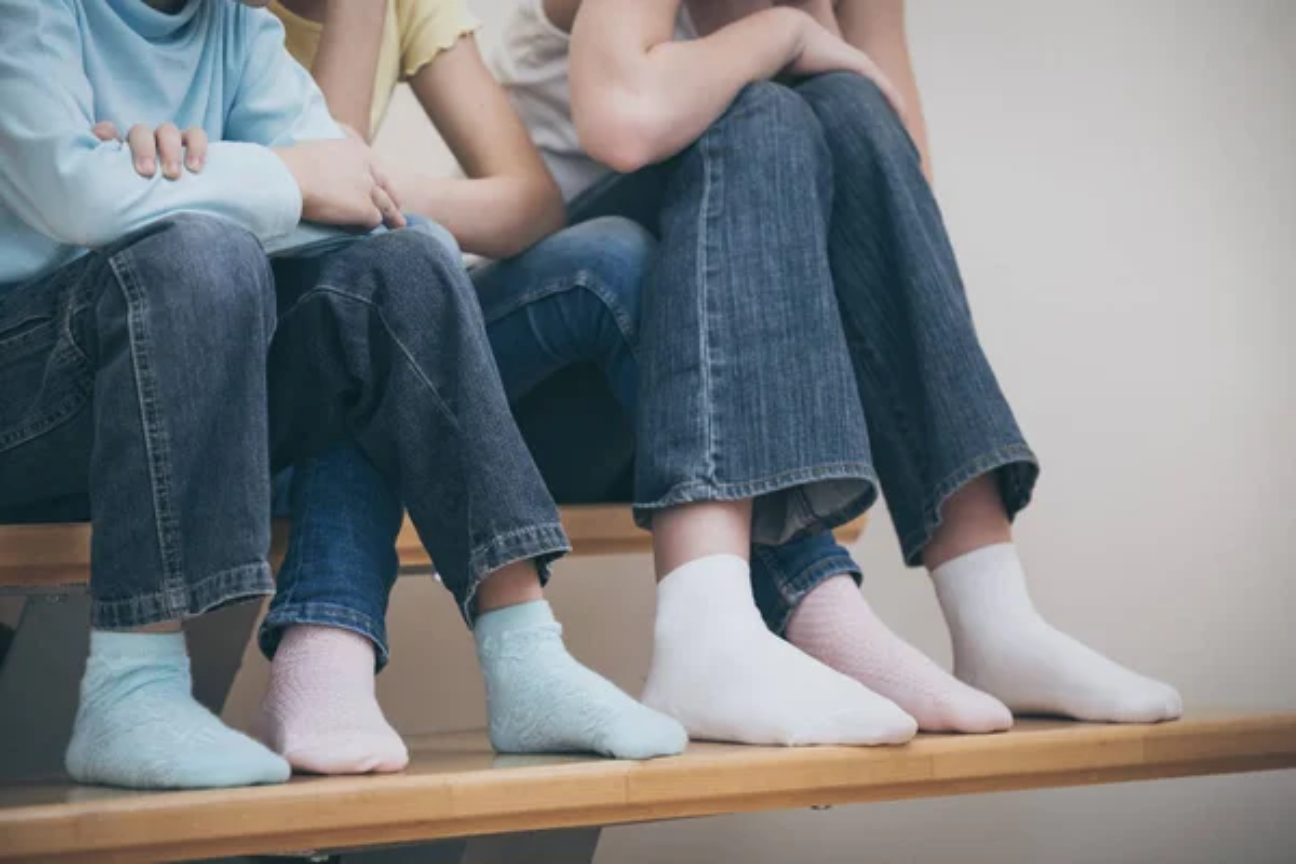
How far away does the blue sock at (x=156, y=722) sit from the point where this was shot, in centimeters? ~156.4cm
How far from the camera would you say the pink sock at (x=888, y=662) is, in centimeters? ~178.7cm
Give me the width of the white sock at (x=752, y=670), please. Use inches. ~3.4in
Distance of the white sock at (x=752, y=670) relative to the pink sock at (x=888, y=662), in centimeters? ~13.7cm
